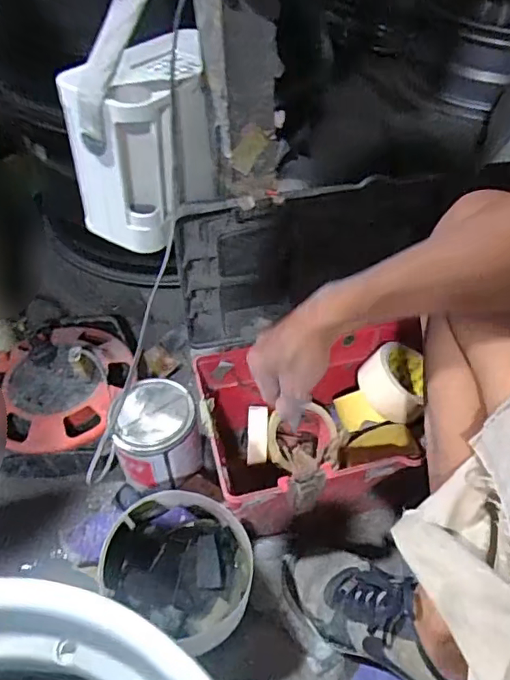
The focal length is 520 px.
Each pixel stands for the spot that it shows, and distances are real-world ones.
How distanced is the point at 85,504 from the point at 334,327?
0.433 m

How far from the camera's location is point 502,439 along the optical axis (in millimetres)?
392

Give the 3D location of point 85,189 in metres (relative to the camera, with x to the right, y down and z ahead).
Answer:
(-0.167, -0.149, 0.528)

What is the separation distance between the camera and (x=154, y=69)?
1.660ft

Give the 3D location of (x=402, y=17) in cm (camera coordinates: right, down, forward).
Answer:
(31.7, -68.9, 110.2)

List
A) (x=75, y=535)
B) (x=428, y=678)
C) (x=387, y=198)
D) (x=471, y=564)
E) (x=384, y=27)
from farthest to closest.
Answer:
1. (x=384, y=27)
2. (x=75, y=535)
3. (x=387, y=198)
4. (x=428, y=678)
5. (x=471, y=564)

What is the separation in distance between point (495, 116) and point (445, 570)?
0.931m

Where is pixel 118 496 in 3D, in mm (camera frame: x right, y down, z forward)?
(-172, 198, 669)

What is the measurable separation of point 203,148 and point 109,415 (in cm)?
31.5

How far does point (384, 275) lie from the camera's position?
1.335 feet

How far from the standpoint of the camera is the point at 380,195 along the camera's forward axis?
558mm

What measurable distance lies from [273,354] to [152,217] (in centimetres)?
19.1

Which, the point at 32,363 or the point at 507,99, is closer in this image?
the point at 32,363

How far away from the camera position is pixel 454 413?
458 millimetres

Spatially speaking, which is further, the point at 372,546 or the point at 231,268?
the point at 372,546

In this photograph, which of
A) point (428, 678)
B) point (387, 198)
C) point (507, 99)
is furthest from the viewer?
point (507, 99)

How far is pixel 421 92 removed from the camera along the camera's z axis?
1058 millimetres

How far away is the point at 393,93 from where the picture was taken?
1067 millimetres

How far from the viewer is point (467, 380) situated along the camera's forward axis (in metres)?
0.446

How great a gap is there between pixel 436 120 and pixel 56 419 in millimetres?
937

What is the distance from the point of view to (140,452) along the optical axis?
591 mm

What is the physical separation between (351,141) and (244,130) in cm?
66.2

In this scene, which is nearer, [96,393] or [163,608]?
[163,608]
